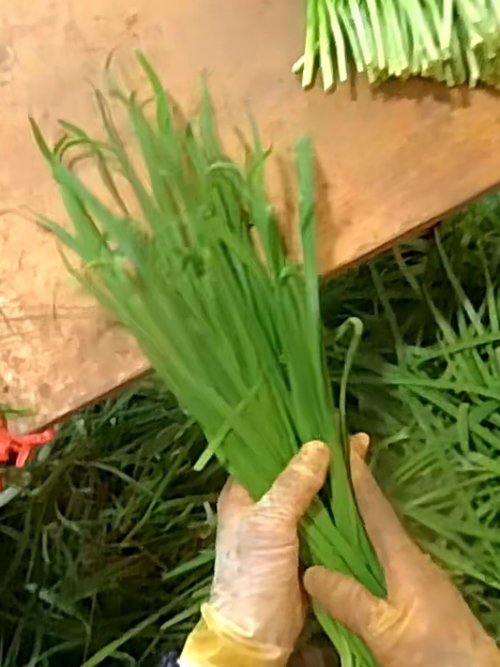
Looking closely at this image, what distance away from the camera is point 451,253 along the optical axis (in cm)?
57.8

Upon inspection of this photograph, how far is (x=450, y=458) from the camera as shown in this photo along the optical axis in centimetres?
51.8

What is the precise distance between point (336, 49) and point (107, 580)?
0.54m

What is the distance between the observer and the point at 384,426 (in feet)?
1.78

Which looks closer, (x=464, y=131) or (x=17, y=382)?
(x=17, y=382)

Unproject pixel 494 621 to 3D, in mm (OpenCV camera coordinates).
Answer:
(176, 208, 497)

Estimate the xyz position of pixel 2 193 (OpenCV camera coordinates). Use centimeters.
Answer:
(-16.5, -9.3, 44.0)

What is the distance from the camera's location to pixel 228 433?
0.38 m

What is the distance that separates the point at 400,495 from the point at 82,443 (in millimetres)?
370

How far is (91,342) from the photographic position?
413 millimetres

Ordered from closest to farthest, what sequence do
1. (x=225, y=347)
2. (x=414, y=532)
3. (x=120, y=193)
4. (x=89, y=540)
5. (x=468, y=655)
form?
(x=468, y=655), (x=225, y=347), (x=120, y=193), (x=414, y=532), (x=89, y=540)

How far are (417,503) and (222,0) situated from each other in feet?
1.33

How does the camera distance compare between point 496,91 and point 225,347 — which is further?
point 496,91

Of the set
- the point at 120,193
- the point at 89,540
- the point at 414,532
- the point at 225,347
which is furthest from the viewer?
the point at 89,540

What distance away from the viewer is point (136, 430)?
71.4 cm

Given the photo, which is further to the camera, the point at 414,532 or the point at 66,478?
the point at 66,478

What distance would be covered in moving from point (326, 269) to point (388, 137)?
0.12 metres

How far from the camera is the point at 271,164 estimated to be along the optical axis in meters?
0.46

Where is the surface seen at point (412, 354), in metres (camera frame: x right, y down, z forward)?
(0.133, 0.018, 0.559)

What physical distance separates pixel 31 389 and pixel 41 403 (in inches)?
0.43

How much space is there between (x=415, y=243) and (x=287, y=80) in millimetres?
184

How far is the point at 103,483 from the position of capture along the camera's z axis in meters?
0.72

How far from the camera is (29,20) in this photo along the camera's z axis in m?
0.49
